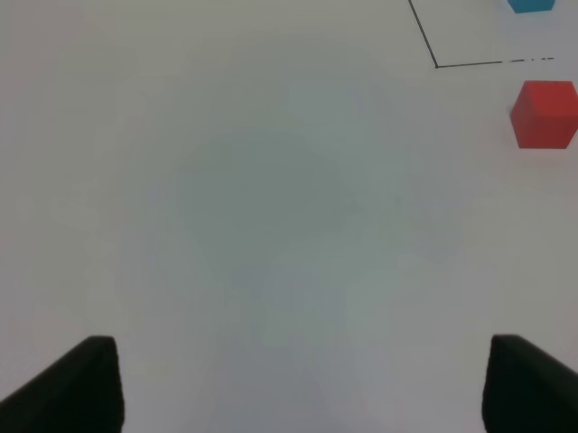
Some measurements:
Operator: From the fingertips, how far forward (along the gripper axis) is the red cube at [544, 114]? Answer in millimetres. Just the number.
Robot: 331
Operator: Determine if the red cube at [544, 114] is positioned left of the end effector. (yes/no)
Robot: no
